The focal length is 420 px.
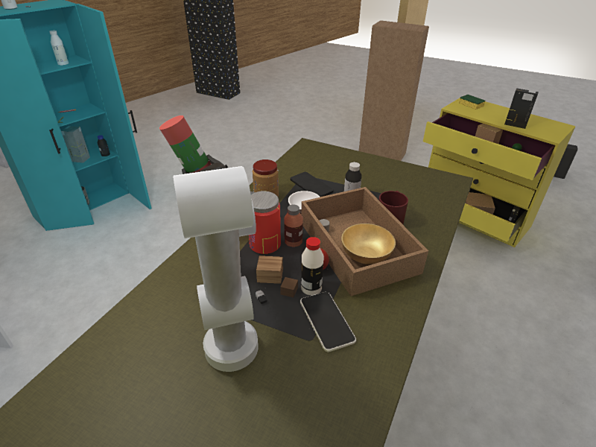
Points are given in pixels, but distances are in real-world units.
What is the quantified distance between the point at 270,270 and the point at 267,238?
10.2cm

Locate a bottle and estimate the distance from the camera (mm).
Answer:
[293, 226], 1074 mm

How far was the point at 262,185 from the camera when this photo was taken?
4.055 feet

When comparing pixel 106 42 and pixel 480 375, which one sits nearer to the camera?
pixel 480 375

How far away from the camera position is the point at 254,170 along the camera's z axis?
1.226 meters

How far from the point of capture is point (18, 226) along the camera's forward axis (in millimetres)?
2351

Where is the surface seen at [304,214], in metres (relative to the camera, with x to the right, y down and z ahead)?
(0.017, -0.023, 1.155)

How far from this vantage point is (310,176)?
1.381 metres

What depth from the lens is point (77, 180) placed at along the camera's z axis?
219.1 centimetres

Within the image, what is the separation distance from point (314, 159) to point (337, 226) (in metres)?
0.398

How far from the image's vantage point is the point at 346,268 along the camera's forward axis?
963 mm

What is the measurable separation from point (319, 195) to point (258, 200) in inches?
12.51

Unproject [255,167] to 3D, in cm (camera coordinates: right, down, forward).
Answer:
(-12.5, -16.4, 122.5)

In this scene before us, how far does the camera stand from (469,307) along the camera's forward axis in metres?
1.915

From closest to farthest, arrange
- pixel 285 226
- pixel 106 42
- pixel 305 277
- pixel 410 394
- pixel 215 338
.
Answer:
1. pixel 215 338
2. pixel 305 277
3. pixel 285 226
4. pixel 410 394
5. pixel 106 42

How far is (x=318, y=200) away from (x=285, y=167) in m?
0.329

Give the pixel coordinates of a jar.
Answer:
[265,176]

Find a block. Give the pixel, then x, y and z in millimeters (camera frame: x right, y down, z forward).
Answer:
[289,287], at (-20, 146, 965)

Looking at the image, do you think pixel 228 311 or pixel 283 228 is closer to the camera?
pixel 228 311

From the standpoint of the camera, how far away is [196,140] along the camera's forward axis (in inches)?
37.81
